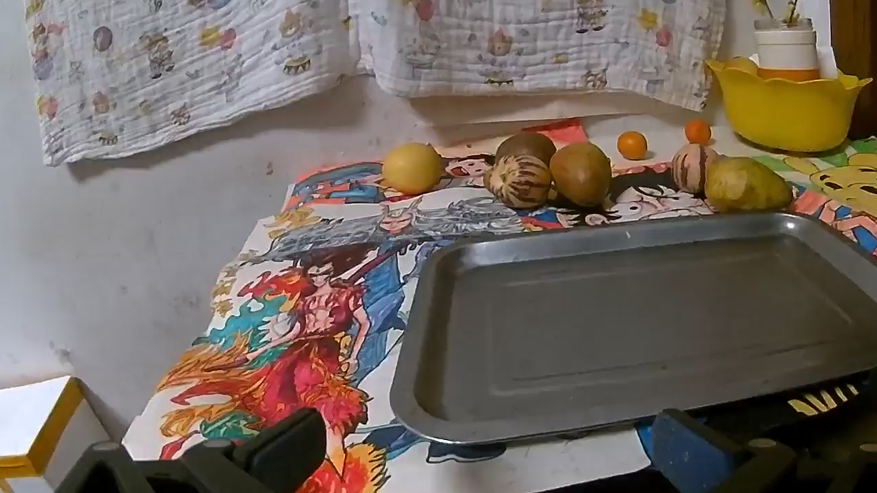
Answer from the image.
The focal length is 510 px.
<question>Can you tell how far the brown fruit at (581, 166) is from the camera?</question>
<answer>approx. 17.2 in</answer>
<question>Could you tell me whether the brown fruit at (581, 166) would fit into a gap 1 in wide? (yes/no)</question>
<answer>no</answer>
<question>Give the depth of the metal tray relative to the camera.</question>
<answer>approx. 11.5 in</answer>
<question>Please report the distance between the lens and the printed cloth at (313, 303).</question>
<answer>approx. 13.7 in</answer>
